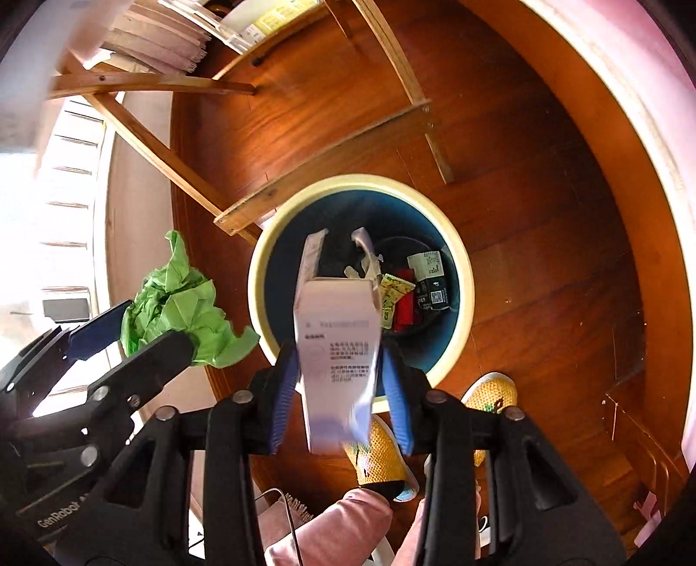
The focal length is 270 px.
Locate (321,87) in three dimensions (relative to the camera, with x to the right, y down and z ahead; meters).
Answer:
(-0.050, -0.472, 0.564)

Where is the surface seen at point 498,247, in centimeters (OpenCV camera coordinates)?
(27.9, -4.6, 41.6)

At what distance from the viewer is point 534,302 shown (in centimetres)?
38.7

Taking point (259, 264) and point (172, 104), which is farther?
point (172, 104)

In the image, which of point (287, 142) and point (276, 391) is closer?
point (276, 391)

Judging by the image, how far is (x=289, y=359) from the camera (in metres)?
0.110

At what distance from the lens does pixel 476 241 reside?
43.3 centimetres

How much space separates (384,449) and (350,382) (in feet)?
1.543

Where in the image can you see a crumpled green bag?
(183, 305)

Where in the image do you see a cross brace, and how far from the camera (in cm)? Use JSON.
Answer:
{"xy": [244, 213], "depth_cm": 41.4}

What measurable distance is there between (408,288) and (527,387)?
31.9 cm

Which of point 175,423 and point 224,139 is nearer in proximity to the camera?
point 175,423

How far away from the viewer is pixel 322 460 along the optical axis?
57.7 centimetres

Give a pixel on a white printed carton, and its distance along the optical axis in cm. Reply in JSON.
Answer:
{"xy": [335, 348], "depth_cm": 11.2}

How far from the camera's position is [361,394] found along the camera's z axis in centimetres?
11.6

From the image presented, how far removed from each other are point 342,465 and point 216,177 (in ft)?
2.853

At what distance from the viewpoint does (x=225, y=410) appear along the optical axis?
0.075 metres

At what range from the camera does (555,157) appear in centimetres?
35.5

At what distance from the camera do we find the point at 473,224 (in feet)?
1.424

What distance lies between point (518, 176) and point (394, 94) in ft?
1.054
